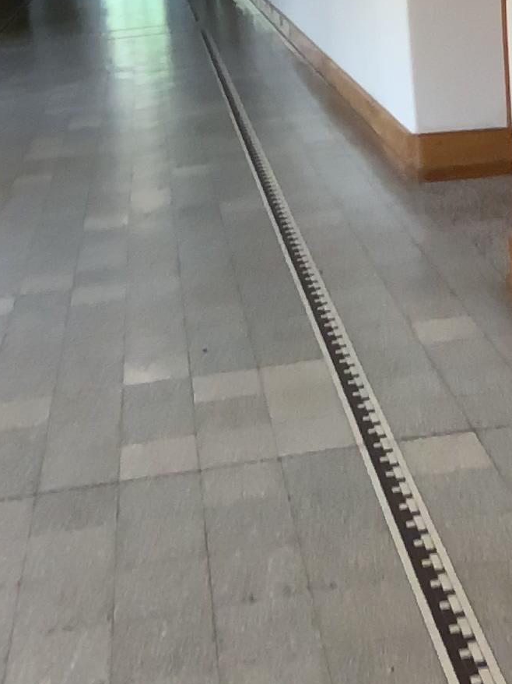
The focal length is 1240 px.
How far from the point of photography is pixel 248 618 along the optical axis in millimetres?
2513

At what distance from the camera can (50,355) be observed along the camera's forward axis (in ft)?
13.0

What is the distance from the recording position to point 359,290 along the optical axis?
4213 mm

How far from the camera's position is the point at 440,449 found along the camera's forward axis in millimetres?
3099

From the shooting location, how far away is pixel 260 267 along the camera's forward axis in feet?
14.9

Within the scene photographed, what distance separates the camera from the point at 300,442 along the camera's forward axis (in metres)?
3.22

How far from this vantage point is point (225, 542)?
2.80 metres

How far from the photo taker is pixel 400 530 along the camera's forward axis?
2.76m

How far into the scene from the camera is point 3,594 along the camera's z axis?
8.82 feet
